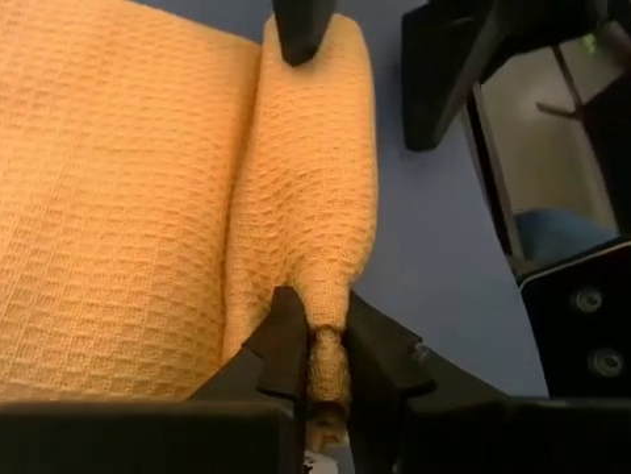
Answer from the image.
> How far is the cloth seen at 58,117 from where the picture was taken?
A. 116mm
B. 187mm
A
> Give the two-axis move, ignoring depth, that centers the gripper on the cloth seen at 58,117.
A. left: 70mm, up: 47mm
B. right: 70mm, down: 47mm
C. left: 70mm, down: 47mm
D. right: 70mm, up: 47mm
A
